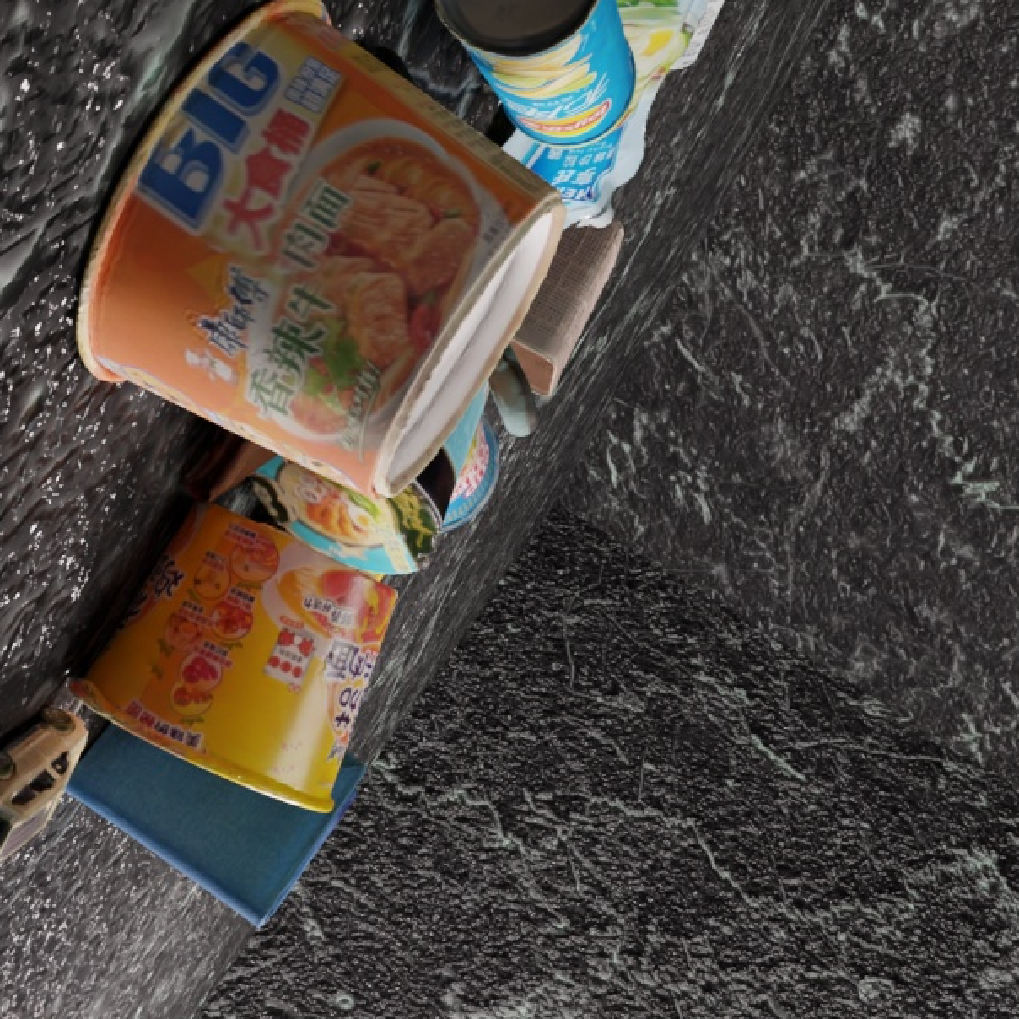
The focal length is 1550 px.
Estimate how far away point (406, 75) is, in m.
0.627
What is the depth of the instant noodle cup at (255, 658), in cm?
73.8
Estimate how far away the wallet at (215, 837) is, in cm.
84.1
